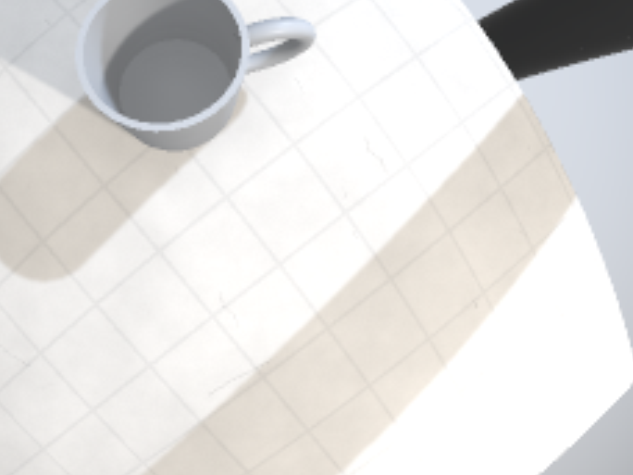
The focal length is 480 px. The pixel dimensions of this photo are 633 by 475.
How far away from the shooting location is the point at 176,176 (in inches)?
10.18

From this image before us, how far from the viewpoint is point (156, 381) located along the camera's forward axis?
0.871ft

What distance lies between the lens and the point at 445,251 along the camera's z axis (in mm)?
298

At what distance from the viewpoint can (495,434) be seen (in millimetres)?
323

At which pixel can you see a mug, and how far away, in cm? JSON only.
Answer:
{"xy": [176, 56], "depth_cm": 24.9}

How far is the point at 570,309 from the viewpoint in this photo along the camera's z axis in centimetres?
32.7

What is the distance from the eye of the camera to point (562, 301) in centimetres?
32.4

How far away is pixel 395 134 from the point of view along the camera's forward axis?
0.933 ft

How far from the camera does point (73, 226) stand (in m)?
0.25

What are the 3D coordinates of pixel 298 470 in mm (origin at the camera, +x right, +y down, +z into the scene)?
(-8, 152, 291)
